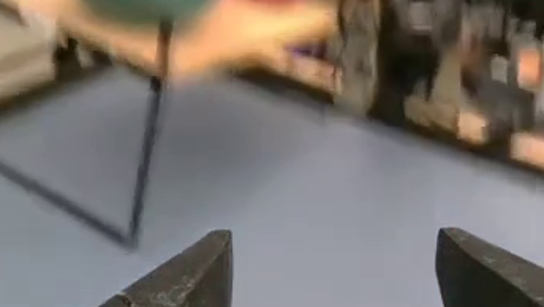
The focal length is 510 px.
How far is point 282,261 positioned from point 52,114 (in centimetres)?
31.2

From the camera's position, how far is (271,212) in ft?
1.725

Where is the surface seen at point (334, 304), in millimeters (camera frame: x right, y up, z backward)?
(53, -128, -429)

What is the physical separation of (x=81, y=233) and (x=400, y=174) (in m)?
0.427

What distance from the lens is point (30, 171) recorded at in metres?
0.479

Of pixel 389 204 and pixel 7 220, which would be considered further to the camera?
pixel 389 204

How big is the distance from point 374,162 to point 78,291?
1.455ft

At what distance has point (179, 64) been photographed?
381mm

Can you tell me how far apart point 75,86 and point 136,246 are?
30.1cm

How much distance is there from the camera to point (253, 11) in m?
0.580

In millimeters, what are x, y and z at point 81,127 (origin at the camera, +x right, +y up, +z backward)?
(-210, 29, -571)

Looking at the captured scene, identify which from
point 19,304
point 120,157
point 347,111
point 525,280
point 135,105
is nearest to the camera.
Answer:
point 525,280

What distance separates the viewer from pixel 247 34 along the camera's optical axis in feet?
1.640

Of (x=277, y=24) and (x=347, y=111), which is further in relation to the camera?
(x=347, y=111)

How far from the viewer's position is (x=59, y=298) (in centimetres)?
36.1

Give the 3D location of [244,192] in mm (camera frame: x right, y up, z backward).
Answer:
(-29, -41, -548)

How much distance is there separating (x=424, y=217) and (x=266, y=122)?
0.251m

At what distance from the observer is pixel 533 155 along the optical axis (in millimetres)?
828

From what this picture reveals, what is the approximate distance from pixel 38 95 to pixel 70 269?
0.277 meters

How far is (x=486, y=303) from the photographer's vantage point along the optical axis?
0.082 metres

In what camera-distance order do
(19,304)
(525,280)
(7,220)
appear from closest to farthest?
(525,280)
(19,304)
(7,220)

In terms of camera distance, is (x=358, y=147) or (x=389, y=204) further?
(x=358, y=147)

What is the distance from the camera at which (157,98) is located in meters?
0.367
